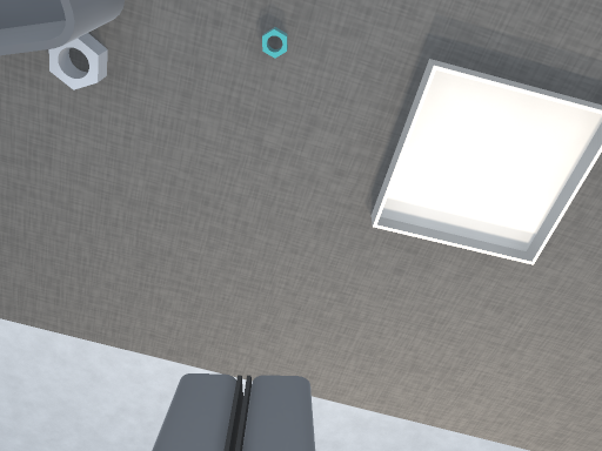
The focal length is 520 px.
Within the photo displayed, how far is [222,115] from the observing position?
0.374 m

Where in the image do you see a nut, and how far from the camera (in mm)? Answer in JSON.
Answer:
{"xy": [71, 72], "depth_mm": 352}

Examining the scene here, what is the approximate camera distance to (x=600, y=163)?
0.380 m

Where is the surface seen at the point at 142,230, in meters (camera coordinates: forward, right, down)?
(0.429, -0.131, 0.004)

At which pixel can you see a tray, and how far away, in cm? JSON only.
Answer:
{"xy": [487, 163], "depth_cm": 38.1}

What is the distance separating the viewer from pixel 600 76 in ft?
1.140

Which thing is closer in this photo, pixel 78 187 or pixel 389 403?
pixel 78 187

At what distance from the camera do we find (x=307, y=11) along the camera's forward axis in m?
0.334

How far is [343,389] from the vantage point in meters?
0.518

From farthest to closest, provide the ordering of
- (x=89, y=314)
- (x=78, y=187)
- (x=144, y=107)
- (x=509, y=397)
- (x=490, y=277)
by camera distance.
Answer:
(x=509, y=397)
(x=89, y=314)
(x=490, y=277)
(x=78, y=187)
(x=144, y=107)

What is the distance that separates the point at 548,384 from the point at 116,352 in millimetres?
1254

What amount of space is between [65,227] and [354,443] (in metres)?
1.434

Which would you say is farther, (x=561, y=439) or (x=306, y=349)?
(x=561, y=439)

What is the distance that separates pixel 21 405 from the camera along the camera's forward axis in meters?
1.615

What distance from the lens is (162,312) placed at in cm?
47.6

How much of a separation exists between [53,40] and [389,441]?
1606mm

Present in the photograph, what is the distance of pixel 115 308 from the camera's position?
0.476m

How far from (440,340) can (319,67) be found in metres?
0.273

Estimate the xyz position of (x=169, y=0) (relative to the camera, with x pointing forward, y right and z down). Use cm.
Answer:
(33.5, -8.5, -14.6)
